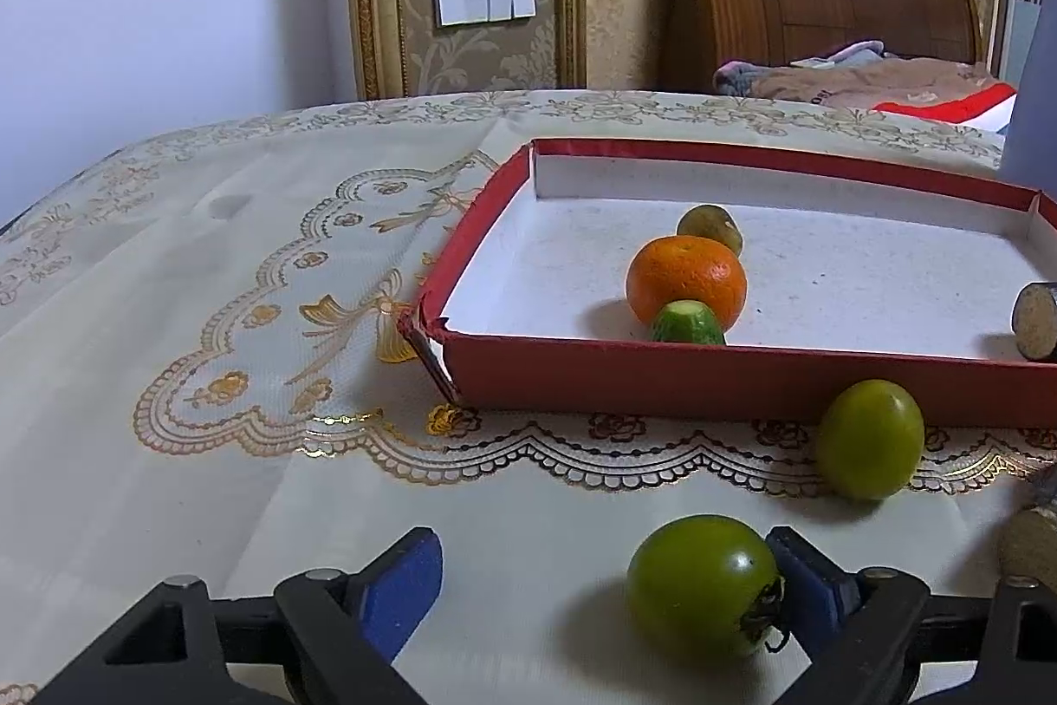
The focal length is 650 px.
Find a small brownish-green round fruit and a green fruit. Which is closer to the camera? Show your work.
Small brownish-green round fruit: pixel (712, 216), depth: about 27.8 cm
Green fruit: pixel (871, 435), depth: about 16.7 cm
Depths: 16.7 < 27.8
Closer: green fruit
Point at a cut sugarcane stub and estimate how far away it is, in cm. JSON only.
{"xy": [1053, 314], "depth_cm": 21.5}
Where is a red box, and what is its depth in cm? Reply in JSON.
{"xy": [880, 270], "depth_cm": 29.2}
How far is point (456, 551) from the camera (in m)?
0.164
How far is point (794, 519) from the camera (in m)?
0.175
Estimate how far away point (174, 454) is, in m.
0.188
